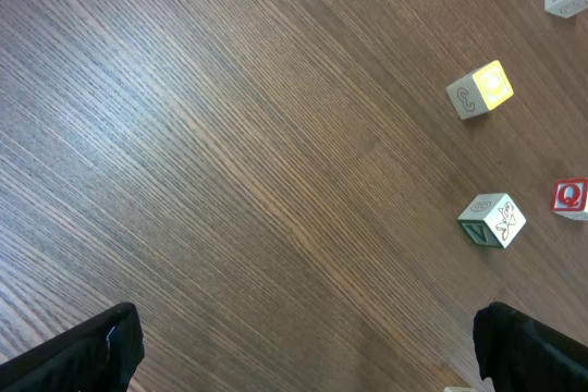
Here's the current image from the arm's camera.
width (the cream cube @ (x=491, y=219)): 42 mm
